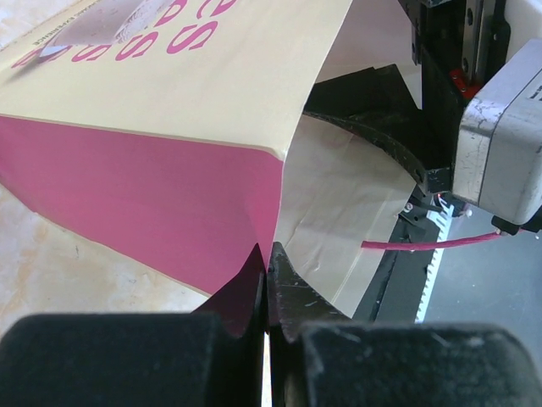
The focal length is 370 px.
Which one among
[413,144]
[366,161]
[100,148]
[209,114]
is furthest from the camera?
[366,161]

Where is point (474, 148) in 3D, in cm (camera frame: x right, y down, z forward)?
(5.9, -1.6, 10.5)

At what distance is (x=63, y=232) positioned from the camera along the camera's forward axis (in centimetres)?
30.8

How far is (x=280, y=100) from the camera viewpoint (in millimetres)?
114

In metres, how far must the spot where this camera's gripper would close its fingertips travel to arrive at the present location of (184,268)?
0.071

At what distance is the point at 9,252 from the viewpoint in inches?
11.28

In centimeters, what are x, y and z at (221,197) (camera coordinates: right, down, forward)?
(-1.8, -0.2, 13.3)

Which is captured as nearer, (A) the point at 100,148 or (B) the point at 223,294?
(B) the point at 223,294

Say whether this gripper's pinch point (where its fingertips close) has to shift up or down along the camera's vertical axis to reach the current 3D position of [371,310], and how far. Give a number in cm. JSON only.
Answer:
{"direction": "down", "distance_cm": 10.2}

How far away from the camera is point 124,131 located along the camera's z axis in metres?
0.136

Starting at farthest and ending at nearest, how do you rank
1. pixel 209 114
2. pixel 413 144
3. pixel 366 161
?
pixel 366 161
pixel 413 144
pixel 209 114

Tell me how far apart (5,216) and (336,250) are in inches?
10.51

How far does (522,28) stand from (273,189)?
0.099 metres

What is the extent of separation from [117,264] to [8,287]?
81 millimetres

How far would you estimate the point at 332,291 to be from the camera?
186 millimetres

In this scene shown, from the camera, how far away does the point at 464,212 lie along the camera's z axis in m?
0.533

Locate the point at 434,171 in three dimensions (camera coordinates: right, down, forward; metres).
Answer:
(0.080, -0.016, 0.180)

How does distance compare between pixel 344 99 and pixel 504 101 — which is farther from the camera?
pixel 344 99

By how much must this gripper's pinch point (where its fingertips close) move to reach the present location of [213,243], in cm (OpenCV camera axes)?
(-2.4, -0.2, 1.3)

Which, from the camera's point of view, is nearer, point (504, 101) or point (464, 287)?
point (504, 101)

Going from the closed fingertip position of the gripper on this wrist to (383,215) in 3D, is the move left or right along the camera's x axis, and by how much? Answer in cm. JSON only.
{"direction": "right", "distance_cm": 6.5}

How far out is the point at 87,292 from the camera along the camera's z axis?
0.993ft

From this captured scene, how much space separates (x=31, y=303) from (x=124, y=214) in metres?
0.161

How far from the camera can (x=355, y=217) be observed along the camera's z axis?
0.705 ft

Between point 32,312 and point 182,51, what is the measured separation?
248mm

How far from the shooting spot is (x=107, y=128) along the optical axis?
140 millimetres
